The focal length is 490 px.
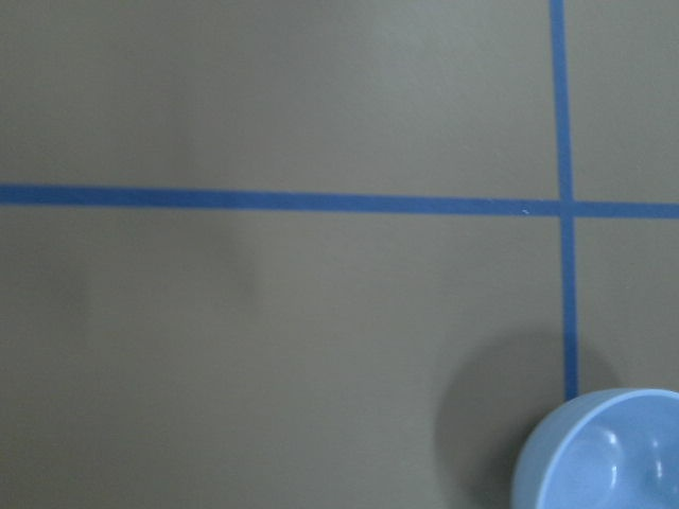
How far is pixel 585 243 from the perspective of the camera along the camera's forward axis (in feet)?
1.01

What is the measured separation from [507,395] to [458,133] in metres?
0.16

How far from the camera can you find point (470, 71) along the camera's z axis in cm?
29.2

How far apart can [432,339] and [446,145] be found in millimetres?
114

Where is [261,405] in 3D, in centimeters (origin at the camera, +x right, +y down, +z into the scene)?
(-4.2, 8.0, 26.6)

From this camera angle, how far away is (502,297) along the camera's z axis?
0.30 metres

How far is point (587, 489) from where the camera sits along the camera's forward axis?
29.3 cm

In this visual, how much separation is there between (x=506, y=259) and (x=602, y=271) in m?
0.07

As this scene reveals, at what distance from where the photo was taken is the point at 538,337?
0.30 meters

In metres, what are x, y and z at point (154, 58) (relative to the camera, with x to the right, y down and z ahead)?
(-0.095, -0.102, 0.253)

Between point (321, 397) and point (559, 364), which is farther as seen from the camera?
point (559, 364)

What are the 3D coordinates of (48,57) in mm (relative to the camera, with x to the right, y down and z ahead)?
(-144, -98, 242)

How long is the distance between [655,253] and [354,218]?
203 millimetres

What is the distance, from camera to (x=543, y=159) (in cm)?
30.3

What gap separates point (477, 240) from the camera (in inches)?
11.54

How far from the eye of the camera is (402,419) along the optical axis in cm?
28.3

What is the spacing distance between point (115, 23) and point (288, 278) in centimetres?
15.7

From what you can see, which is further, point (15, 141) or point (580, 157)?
point (580, 157)

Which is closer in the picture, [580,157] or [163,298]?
[163,298]

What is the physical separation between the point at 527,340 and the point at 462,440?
0.07 metres

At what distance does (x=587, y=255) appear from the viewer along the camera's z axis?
12.17 inches
